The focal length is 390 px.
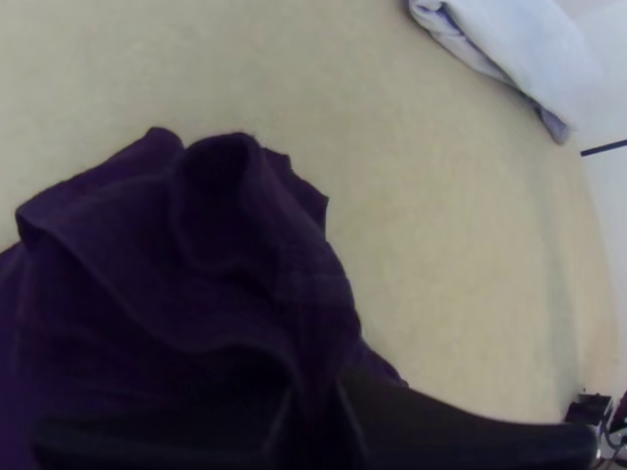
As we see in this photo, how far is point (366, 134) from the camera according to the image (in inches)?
10.81

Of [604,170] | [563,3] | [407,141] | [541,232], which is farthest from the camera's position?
[604,170]

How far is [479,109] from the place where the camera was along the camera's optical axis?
0.36 m

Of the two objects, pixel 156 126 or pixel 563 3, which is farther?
pixel 563 3

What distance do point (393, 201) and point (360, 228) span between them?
3.8 centimetres

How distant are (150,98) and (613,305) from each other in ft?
2.40

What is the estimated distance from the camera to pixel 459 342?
294 mm

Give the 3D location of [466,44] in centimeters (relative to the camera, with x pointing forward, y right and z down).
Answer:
(32.9, 14.7, -18.8)

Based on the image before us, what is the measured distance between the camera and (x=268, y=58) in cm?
24.3

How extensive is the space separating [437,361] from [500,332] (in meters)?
0.09

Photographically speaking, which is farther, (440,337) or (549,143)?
(549,143)

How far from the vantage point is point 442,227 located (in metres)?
0.30

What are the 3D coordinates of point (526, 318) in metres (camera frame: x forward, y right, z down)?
(0.355, 0.220, 0.083)

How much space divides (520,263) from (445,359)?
149 millimetres

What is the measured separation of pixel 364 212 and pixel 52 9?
247 mm

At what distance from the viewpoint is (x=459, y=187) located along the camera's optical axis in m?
0.32

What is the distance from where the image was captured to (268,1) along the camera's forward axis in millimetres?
251

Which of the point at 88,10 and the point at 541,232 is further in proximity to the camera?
the point at 541,232

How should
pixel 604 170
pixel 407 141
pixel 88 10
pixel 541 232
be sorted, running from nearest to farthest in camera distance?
pixel 88 10 → pixel 407 141 → pixel 541 232 → pixel 604 170

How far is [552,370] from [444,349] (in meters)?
0.21

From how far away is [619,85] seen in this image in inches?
46.89

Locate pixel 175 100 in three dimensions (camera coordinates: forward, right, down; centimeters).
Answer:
(20.6, -7.9, -7.8)

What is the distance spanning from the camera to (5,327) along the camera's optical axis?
0.14 metres
